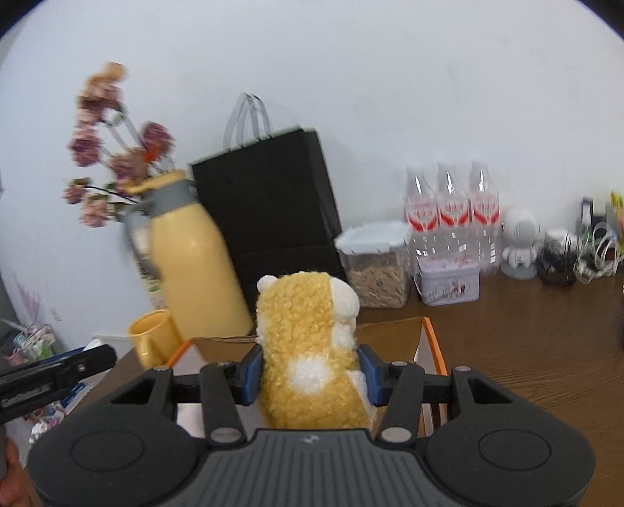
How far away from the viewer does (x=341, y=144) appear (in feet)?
1.70

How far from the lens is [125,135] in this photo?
605 mm

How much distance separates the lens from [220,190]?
0.51m

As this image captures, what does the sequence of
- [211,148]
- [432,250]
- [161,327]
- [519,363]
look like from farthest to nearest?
[211,148]
[432,250]
[161,327]
[519,363]

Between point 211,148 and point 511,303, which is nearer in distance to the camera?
point 511,303

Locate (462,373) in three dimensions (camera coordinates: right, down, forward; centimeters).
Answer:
(4.9, 3.0, 8.4)

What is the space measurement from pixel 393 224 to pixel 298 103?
307mm

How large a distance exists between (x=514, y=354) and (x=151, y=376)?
0.40m

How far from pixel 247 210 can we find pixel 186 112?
32.4 centimetres

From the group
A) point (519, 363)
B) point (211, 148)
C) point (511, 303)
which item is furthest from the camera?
point (211, 148)

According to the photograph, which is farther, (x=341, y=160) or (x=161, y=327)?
(x=341, y=160)

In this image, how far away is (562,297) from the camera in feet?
1.20

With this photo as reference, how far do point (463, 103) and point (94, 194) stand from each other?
2.494 feet

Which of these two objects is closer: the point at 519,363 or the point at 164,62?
the point at 519,363

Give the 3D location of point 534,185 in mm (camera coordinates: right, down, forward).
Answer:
(453, -197, 442)

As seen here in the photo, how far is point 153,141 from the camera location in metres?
0.39

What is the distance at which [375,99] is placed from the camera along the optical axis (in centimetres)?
46.2

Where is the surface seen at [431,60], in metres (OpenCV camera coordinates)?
(0.223, -0.418, 0.396)

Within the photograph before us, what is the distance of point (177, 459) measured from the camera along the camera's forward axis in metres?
0.04

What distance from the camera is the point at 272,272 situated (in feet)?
1.79

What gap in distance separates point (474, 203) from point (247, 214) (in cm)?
42.0

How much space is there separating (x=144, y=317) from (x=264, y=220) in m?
0.31

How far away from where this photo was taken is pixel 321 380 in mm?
108
